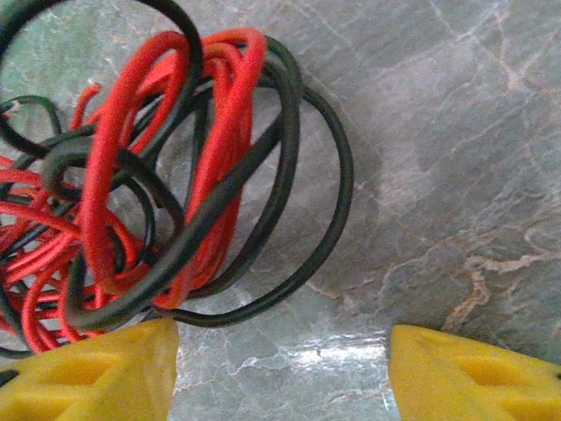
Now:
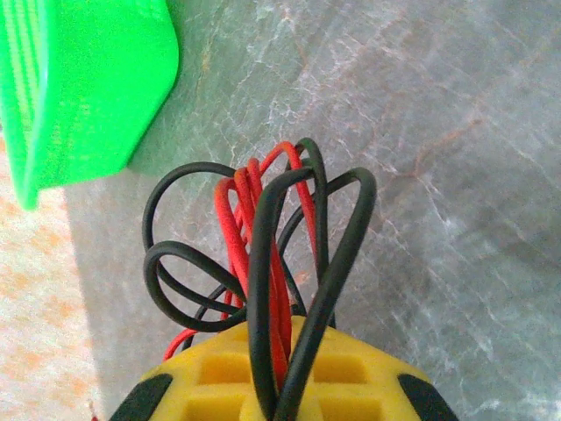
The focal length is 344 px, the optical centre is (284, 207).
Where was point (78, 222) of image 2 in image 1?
out of view
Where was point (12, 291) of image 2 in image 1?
out of view
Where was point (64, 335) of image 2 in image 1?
out of view
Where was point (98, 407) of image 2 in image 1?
out of view
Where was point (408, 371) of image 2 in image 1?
on the gripper
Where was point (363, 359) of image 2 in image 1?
on the gripper
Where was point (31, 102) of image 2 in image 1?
out of view
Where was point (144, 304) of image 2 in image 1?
out of view
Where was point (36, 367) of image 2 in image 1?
out of view
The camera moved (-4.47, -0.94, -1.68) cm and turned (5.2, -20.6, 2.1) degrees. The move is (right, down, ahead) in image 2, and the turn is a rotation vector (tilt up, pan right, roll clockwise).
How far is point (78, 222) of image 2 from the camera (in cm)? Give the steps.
In image 1: out of view, so can't triangulate
Estimated depth ≈ 58.3 cm
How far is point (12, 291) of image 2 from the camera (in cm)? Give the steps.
In image 1: out of view, so can't triangulate
Estimated depth ≈ 61.5 cm
